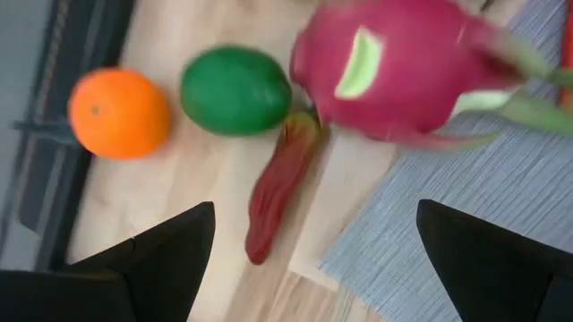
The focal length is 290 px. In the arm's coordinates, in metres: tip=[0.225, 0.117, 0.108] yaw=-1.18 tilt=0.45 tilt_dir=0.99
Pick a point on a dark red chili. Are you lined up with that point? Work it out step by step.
Dark red chili: at (275, 193)
Going straight down, the gripper lands at: (343, 190)
Offset right in the picture ≈ -0.049 m
Offset up in the picture ≈ -0.001 m
Picture right, in the arm's axes = (cos(yaw), sin(yaw)) = (cos(-1.18), sin(-1.18)) = (0.381, -0.925)
Picture up, in the arm's axes = (-sin(yaw), cos(yaw)) = (0.925, 0.381)
Move = offset right · picture right + offset up · picture up = -0.049 · (0.381, -0.925) + (-0.001) · (0.925, 0.381) = (-0.020, 0.045) m
Goal = tip + move = (0.225, 0.117) + (-0.020, 0.045) = (0.205, 0.162) m
Length of the move = √((-0.020)² + 0.045²) = 0.049 m
Lined up (within 0.02 m)? 0.049 ≥ 0.02, so no
